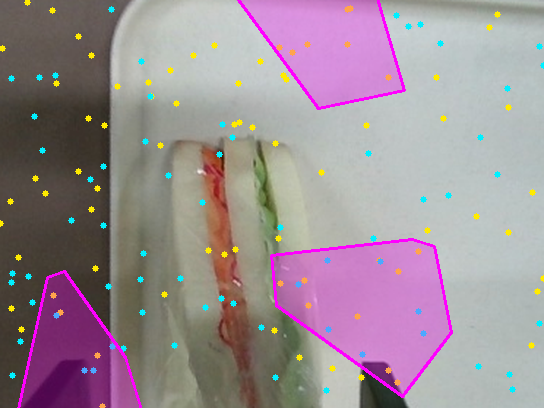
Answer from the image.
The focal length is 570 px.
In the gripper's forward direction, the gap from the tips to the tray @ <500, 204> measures ten centimetres.
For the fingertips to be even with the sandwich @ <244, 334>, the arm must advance two centimetres.
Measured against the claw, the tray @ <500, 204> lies right.
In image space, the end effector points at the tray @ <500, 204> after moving up.
